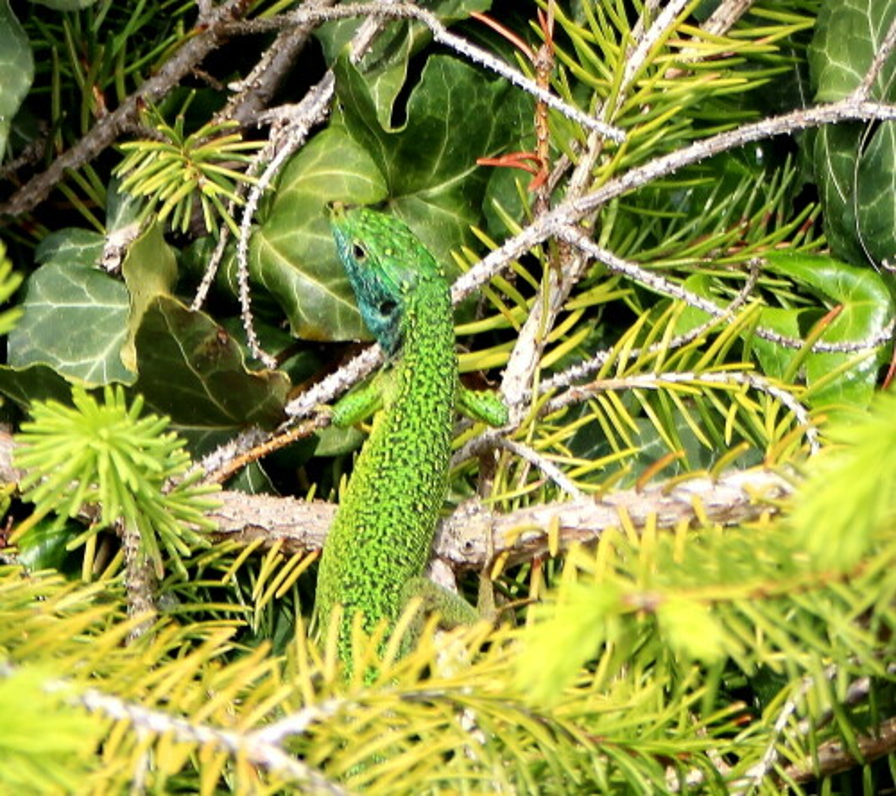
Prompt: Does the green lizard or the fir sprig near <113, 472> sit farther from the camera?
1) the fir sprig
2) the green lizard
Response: 2)

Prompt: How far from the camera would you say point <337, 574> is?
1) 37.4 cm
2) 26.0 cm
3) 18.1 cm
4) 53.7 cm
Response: 1)

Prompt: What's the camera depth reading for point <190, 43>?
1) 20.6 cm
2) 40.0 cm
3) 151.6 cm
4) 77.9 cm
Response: 2)

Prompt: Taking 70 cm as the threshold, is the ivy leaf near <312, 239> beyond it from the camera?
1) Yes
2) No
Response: 2)

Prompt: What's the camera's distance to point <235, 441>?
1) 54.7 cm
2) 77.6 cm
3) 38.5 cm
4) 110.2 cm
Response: 3)

